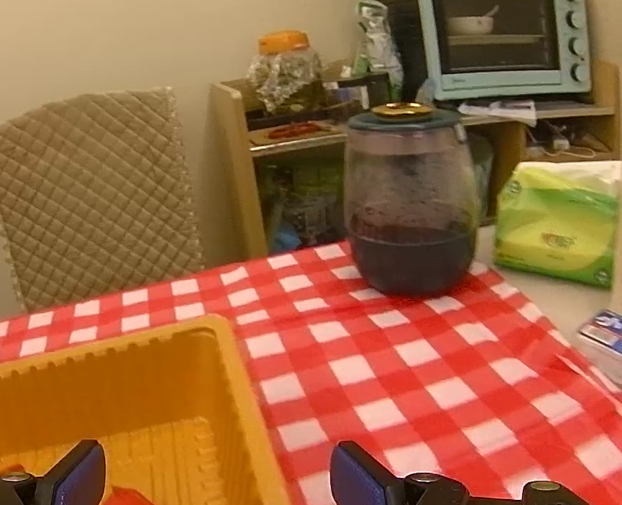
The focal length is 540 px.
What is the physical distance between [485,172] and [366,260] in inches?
32.79

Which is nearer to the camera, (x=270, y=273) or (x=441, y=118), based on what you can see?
(x=441, y=118)

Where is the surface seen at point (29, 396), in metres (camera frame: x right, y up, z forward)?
(-0.200, -0.101, 0.347)

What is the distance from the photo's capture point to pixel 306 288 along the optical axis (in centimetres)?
55.2

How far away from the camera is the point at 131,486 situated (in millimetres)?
315

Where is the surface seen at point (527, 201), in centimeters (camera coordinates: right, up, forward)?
(22.3, 5.7, 53.4)

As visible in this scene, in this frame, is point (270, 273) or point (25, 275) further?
point (25, 275)

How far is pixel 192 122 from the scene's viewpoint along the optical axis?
4.324ft

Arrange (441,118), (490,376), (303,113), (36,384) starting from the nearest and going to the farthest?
(36,384) < (490,376) < (441,118) < (303,113)

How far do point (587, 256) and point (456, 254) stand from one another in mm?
142

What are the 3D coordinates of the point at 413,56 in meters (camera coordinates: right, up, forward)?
(0.241, 0.443, 1.177)

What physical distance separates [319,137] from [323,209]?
1.369ft

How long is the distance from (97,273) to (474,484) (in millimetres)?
1016

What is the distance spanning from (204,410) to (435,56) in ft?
3.191

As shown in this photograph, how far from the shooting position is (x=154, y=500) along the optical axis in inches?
11.95

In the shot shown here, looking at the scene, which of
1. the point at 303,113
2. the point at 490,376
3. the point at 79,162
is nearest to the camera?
the point at 490,376

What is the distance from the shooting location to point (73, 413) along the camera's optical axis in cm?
35.6

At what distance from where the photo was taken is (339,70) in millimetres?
1355

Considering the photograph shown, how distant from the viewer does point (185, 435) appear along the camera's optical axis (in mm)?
360

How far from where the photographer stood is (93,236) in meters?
1.113

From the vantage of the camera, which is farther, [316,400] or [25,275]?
[25,275]

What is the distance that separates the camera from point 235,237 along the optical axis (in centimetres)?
141.2

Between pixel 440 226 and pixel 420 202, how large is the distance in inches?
1.13
